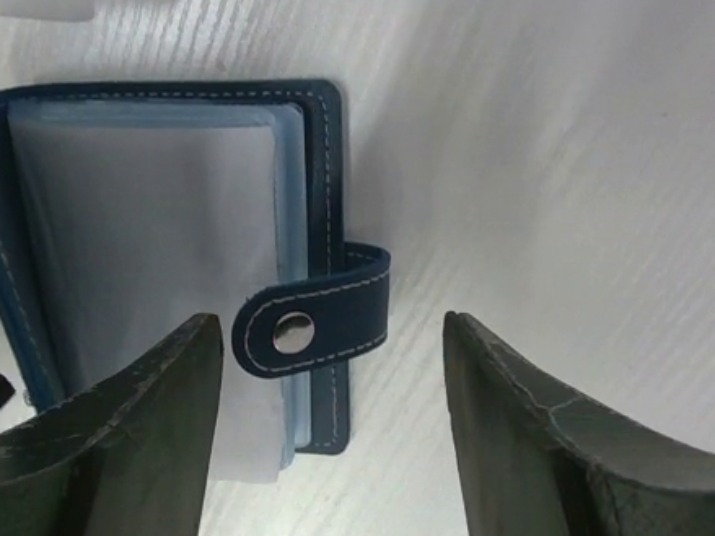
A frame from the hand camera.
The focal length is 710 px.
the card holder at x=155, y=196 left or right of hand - Left
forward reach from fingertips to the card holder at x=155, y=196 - 24 millimeters
